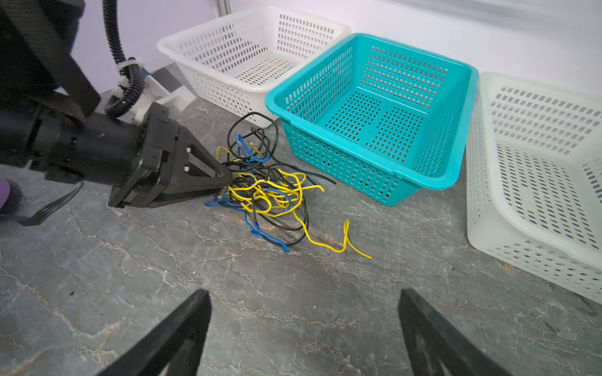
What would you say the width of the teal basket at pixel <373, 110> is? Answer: 0.265 m
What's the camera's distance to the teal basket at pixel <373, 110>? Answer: 0.478 m
